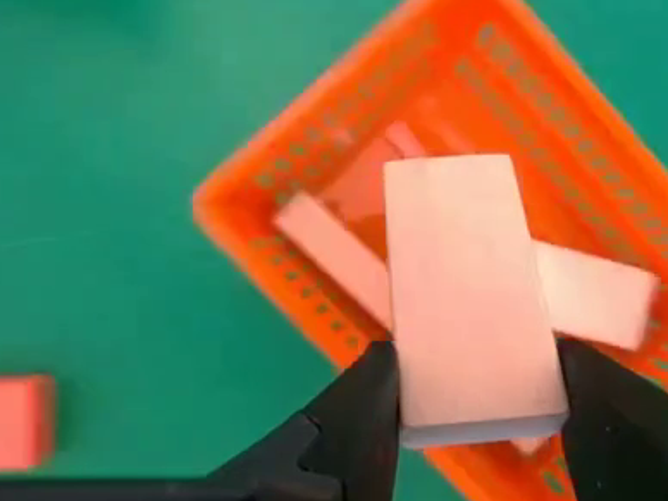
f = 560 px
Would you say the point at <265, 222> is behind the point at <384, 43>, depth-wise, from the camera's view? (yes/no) Yes
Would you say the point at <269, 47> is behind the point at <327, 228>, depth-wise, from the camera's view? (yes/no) Yes
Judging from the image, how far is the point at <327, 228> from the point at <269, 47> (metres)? About 0.080 metres
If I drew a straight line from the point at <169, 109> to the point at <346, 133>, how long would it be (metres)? About 0.072 metres
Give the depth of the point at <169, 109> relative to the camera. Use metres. About 0.222 metres
